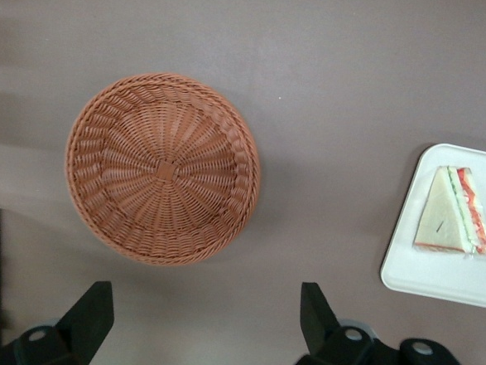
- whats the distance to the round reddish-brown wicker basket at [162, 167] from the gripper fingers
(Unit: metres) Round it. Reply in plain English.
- Estimated at 0.37 m.
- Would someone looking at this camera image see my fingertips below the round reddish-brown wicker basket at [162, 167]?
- Yes.
